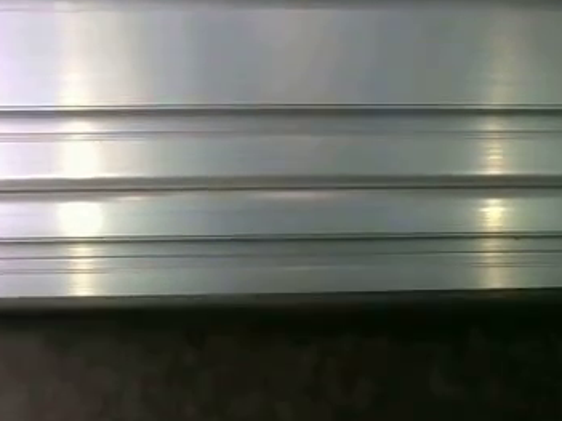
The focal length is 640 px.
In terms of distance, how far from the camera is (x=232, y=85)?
0.657 feet

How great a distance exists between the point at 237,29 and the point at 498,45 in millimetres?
81

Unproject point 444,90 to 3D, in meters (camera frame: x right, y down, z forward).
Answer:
(0.051, -0.037, 0.201)

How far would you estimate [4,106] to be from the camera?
19.9 centimetres

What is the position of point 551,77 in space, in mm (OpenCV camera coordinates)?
(85, -41, 202)

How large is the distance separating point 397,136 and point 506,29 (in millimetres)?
49

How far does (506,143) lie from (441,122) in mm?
21

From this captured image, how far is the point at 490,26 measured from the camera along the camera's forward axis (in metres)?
0.20

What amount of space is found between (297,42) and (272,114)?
0.076 ft

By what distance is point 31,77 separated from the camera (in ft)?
0.65

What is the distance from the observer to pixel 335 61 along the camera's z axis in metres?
0.20

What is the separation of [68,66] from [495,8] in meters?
0.13

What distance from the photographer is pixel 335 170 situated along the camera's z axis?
0.20 meters

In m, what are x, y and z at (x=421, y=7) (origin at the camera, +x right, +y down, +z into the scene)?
(0.044, -0.063, 0.204)

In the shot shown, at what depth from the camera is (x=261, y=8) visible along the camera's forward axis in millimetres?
203

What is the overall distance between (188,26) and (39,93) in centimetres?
5.0

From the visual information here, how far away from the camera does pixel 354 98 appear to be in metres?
0.20

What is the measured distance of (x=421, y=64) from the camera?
0.663 feet
